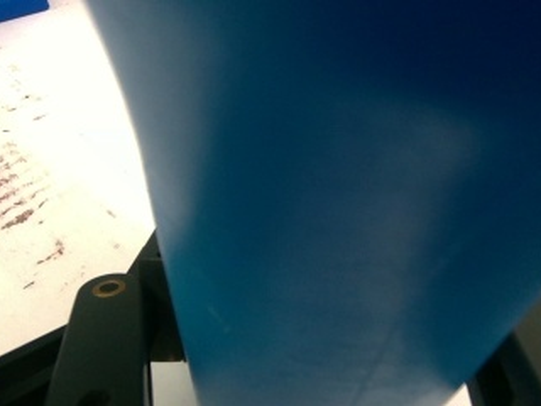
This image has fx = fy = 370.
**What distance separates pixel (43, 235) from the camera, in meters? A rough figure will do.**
0.19 meters

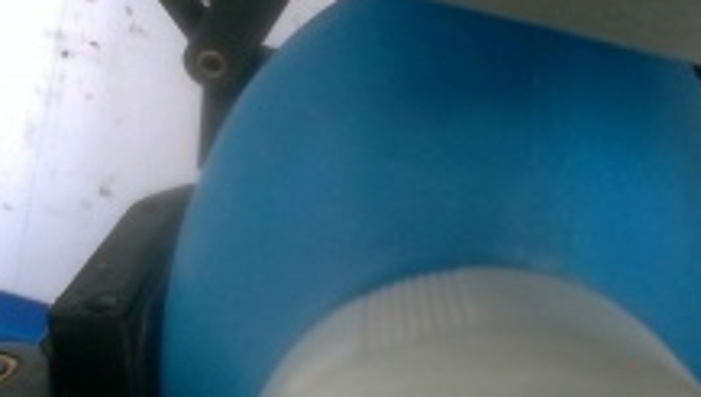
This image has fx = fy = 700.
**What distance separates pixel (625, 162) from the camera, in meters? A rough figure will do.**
0.07 meters

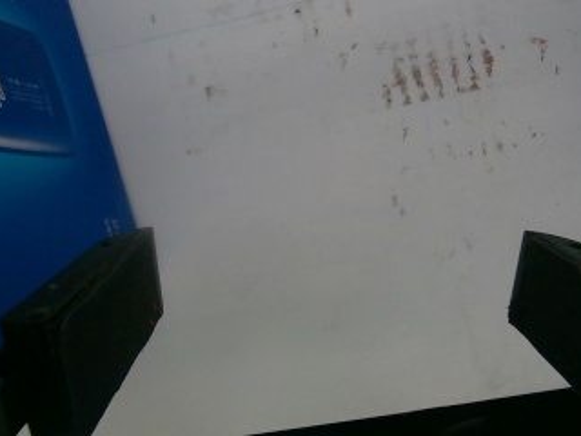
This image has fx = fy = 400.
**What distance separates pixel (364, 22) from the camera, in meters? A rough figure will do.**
0.25 meters

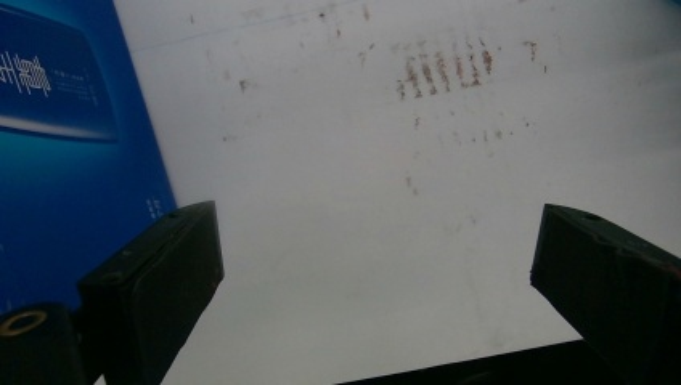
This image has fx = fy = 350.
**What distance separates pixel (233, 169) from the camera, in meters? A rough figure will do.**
0.27 meters

